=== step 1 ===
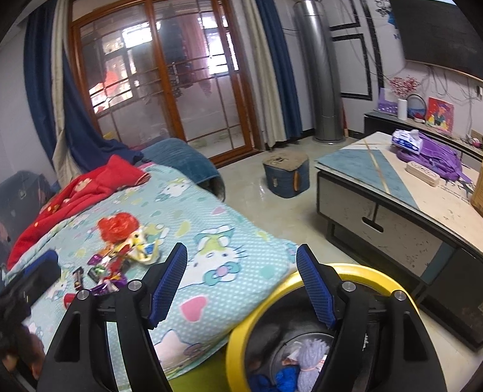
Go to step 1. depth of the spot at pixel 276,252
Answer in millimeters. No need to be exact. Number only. 259
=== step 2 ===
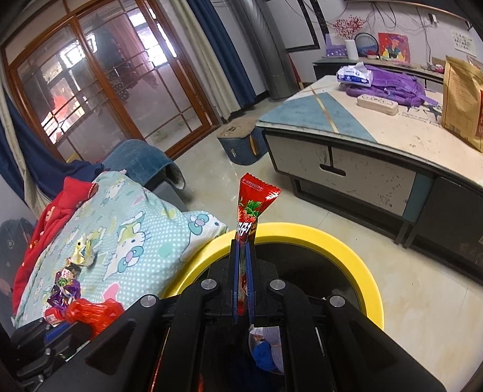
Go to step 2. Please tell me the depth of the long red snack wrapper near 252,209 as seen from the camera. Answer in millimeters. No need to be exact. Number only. 117
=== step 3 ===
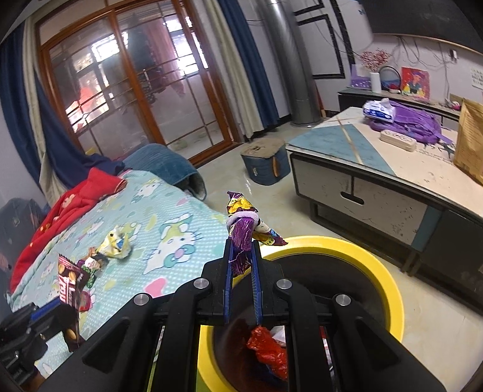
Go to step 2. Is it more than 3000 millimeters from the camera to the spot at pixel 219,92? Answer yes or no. No
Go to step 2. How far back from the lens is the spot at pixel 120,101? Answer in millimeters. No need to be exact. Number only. 1453
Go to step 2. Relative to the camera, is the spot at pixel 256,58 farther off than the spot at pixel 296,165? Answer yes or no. Yes
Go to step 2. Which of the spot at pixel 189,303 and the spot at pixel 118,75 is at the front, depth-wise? spot at pixel 189,303
